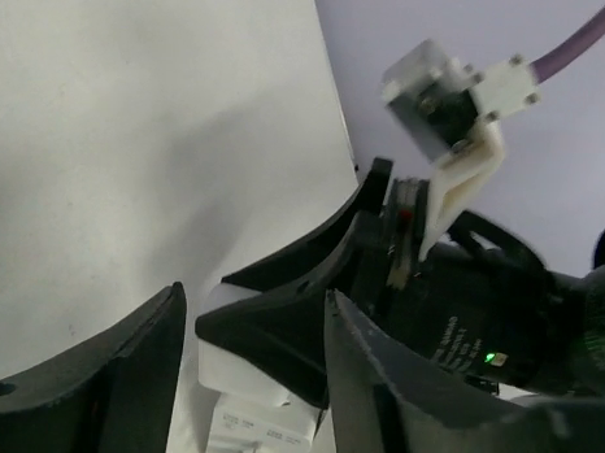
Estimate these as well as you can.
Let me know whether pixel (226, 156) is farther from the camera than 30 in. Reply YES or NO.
NO
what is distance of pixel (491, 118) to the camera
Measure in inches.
Estimated at 7.0 in.
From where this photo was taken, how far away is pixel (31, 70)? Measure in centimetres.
Its depth is about 24.1 cm.
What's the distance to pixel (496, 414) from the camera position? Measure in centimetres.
It's 6.2 cm away.
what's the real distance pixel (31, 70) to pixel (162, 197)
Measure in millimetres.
It's about 106 mm.
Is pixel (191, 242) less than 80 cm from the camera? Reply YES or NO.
YES
